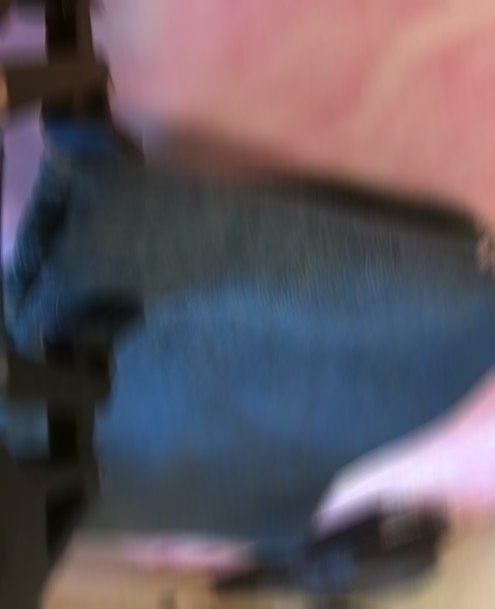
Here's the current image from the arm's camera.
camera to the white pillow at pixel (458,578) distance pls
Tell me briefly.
About 77.4 centimetres from the camera.
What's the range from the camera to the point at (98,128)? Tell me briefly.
Looks like 10.1 centimetres.
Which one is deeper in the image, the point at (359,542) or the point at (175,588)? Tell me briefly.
The more distant is the point at (175,588).
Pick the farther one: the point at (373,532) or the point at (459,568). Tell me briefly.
It would be the point at (459,568).
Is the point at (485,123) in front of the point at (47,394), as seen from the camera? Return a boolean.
False
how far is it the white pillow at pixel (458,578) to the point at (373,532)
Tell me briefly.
Best guess: 39.3 centimetres.
